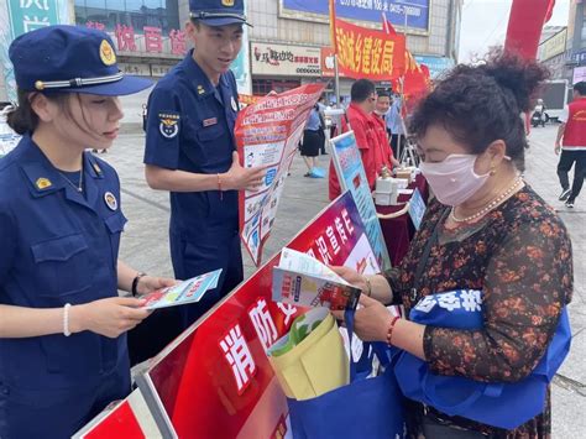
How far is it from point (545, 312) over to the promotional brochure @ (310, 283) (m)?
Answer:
I'd say 0.44 meters.
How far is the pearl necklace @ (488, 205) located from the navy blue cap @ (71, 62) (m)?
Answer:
0.90 meters
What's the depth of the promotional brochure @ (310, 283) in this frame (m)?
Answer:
1.34 meters.
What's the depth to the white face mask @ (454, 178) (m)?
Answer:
Depth: 1.40 meters.
